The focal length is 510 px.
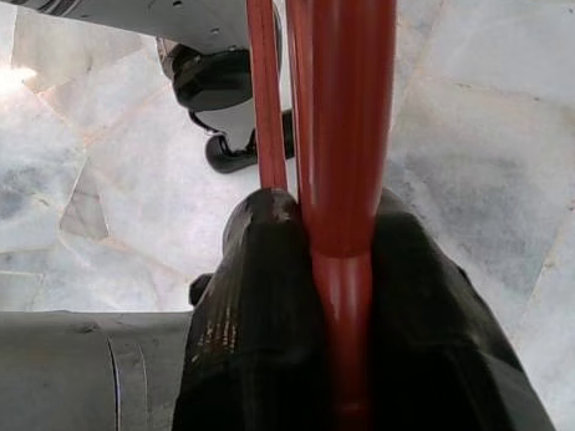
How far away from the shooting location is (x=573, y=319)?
653 millimetres

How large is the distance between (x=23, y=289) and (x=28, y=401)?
0.814 metres

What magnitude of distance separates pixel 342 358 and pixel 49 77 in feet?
3.244

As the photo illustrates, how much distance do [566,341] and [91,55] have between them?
0.866 meters

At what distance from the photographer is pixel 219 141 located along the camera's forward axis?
30.00 inches

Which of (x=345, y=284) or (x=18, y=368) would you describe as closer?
(x=345, y=284)

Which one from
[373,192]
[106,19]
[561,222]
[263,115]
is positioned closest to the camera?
[373,192]

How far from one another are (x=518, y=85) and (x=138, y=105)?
589 millimetres

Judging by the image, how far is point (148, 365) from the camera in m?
0.204

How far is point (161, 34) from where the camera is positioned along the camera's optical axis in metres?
0.318

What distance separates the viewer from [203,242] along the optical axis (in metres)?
0.784

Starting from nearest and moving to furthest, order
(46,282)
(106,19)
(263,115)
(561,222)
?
(263,115) < (106,19) < (561,222) < (46,282)

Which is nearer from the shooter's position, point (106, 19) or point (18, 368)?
point (18, 368)

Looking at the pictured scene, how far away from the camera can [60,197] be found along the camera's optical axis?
0.867 m

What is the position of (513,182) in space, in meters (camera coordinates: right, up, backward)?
(0.304, 0.045, -0.689)

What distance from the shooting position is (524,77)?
70.3 cm

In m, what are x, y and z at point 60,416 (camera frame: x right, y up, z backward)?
(-0.075, -0.066, -0.160)

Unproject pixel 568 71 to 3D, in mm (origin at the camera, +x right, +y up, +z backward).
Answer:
(380, 195, -694)

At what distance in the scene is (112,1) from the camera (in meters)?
0.266

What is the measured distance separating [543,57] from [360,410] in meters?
0.763

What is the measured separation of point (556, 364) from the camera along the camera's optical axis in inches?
25.56

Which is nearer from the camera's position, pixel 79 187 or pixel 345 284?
pixel 345 284

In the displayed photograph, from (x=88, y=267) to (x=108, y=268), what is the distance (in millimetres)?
40
